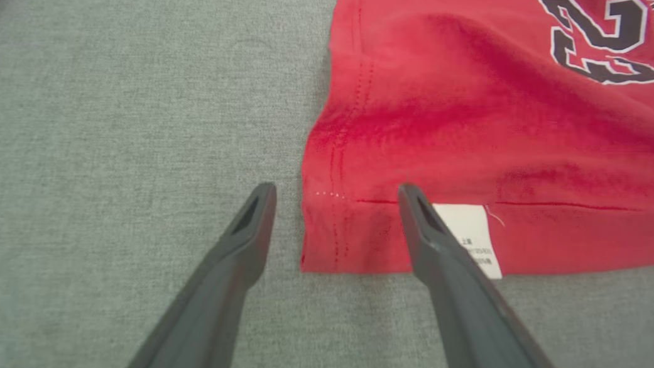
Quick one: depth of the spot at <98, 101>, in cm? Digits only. 14.0
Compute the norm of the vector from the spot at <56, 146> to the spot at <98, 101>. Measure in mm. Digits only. 27
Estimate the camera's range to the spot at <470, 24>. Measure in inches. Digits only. 6.1
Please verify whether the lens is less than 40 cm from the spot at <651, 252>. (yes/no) Yes
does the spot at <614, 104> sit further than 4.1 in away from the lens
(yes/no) Yes
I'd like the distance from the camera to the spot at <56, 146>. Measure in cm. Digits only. 12.8
